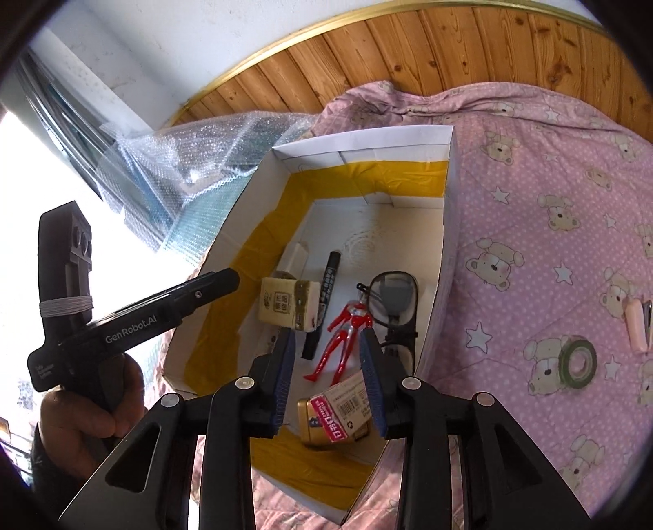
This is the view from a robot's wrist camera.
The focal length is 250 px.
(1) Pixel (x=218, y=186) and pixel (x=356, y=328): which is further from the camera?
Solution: pixel (x=218, y=186)
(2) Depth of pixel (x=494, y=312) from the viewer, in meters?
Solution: 0.203
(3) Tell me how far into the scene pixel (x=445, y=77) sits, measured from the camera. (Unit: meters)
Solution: 0.305
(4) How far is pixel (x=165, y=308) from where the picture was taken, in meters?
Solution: 0.119
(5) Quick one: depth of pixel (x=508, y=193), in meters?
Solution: 0.246
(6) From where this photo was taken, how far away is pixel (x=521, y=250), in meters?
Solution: 0.214
